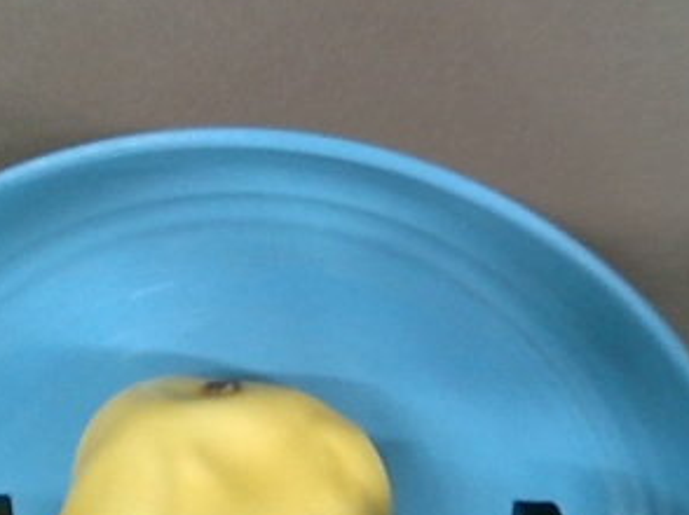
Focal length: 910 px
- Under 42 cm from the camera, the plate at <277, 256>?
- Yes.
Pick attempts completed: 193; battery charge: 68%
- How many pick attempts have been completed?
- A total of 193 pick attempts have been completed.
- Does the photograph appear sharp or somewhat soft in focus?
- The photograph appears somewhat soft in focus.
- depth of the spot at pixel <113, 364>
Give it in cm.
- 17.8 cm.
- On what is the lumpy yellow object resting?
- The lumpy yellow object is resting on a blue plate.
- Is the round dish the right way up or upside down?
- The round dish is the right way up.
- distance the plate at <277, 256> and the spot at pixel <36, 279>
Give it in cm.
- 4.6 cm.
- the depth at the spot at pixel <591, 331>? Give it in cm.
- 17.2 cm.
